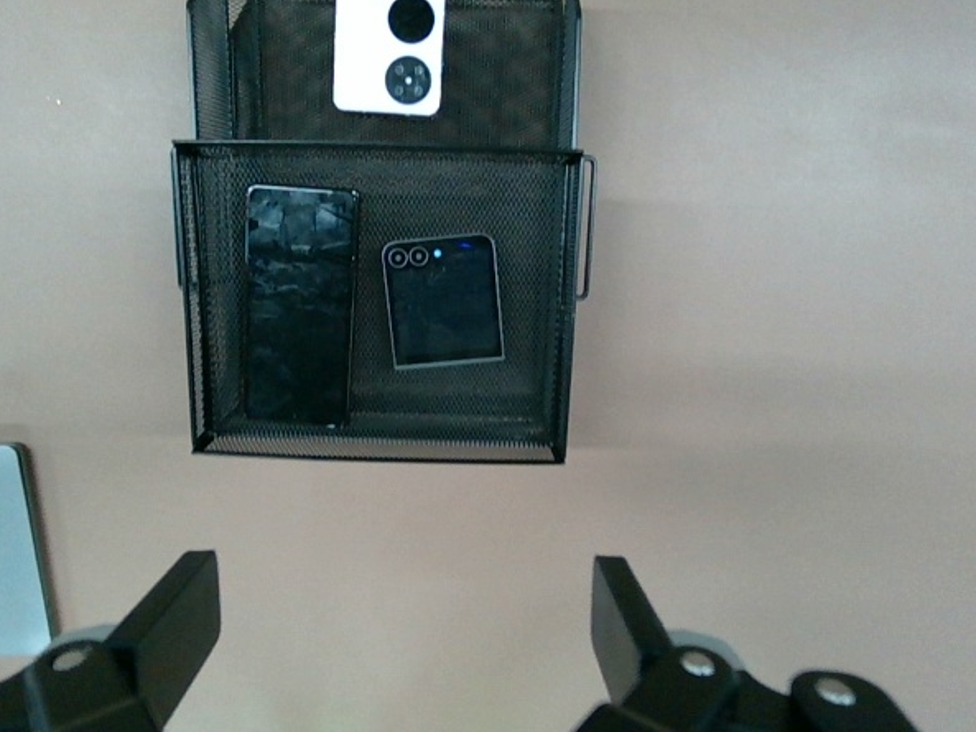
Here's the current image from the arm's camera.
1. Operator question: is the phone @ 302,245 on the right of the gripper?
no
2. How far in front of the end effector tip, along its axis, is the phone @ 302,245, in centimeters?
about 25.5 centimeters
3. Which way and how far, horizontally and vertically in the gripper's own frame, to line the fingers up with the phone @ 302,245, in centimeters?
left by 8.3 centimeters, up by 9.1 centimeters
